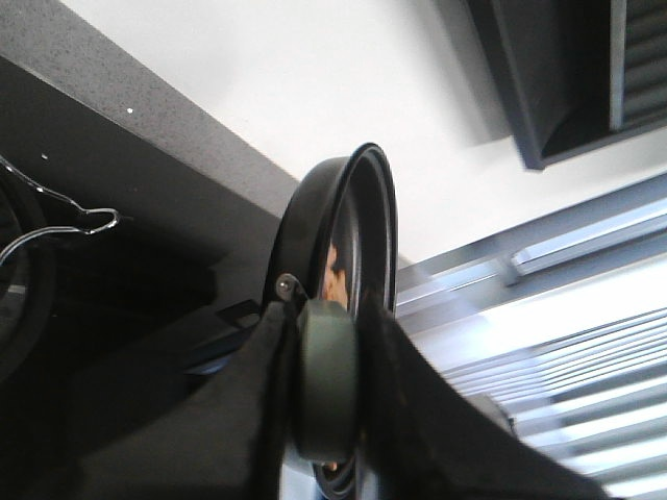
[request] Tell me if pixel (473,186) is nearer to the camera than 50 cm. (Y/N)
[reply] N
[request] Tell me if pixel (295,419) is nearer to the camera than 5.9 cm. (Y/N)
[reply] N
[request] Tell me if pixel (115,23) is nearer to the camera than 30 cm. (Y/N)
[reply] N
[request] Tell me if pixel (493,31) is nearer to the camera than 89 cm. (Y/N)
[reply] Y
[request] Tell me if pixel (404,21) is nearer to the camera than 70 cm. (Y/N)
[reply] Y
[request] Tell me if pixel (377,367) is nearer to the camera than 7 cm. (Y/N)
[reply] N
